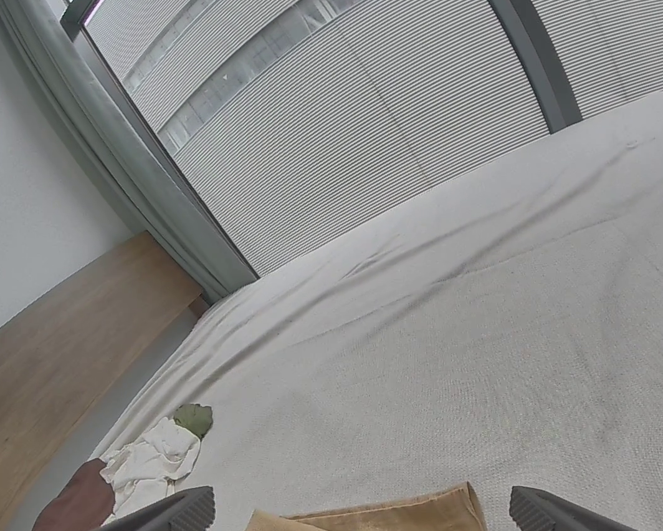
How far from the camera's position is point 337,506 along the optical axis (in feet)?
0.733

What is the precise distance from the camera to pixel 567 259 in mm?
324

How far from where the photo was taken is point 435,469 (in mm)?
204

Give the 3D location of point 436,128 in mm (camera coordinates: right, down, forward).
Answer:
(353, -484, 1075)

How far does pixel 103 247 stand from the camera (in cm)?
126.8

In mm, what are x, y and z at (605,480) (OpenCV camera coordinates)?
(161, 118, 121)

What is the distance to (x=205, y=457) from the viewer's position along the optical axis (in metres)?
0.416

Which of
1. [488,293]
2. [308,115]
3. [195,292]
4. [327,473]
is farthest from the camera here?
[195,292]

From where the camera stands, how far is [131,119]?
1268mm

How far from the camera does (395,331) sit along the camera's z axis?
1.342 ft

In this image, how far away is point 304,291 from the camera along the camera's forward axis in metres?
0.803

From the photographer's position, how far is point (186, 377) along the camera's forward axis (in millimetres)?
775

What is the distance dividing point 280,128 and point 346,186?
336 mm

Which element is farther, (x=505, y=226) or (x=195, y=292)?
(x=195, y=292)

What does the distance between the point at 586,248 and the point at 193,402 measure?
0.732 metres

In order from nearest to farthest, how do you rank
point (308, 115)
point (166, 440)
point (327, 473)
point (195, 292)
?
point (327, 473)
point (166, 440)
point (308, 115)
point (195, 292)

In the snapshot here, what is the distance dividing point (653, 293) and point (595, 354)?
0.295ft

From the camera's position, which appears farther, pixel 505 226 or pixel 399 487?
pixel 505 226

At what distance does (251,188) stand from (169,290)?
55.3 cm

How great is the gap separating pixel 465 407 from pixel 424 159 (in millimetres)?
1034

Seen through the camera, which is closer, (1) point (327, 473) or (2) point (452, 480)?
(2) point (452, 480)

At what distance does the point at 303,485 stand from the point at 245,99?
1297mm

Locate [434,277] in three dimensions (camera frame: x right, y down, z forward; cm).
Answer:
(15.4, 1.5, 47.0)
